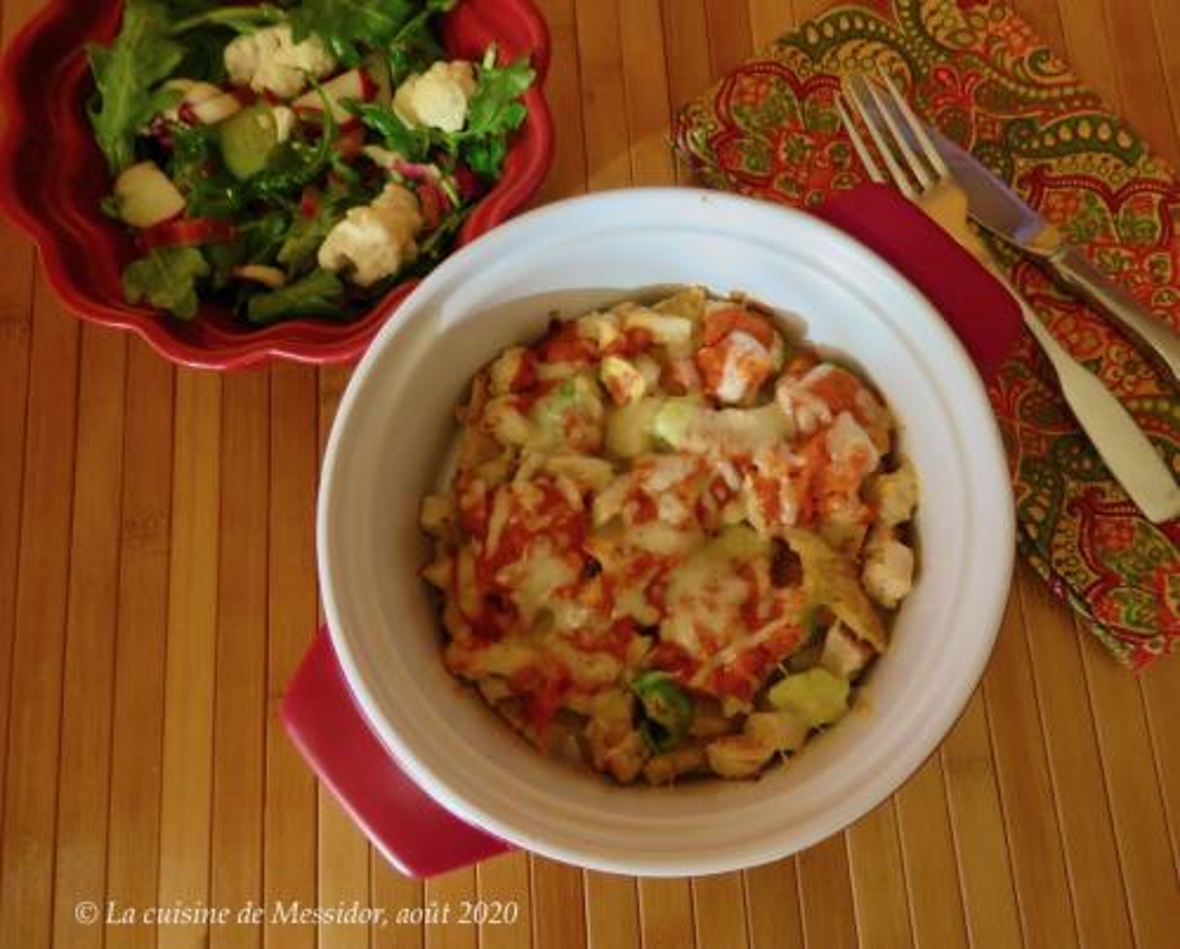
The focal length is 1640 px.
Q1. Distance of the nacho dish at (x=671, y=539) relative to the radish slice at (x=187, y=232)?
A1. About 190 mm apart.

Q2. What's the camera depth reading for the white ceramic bowl at (x=418, y=444)?
A2. It's roughly 513 mm from the lens.

Q3. What distance is the nacho dish from the camera at?
A3. 497 mm, roughly.

Q4. Let me know the depth of the radish slice at (x=187, y=232).
A4. 539 mm or so.

Q5. Could you check if the cauliflower floret at (x=277, y=62) is closer to the camera than 300 mm? Return a boolean.
A5. False

Q6. Can you estimate how far the white ceramic bowl at (x=418, y=444) is from the cauliflower floret at (x=277, y=62)?
A6. I get 145 mm.

Q7. Is point (x=480, y=43) less than 1000 mm from the camera? Return a boolean.
A7. True

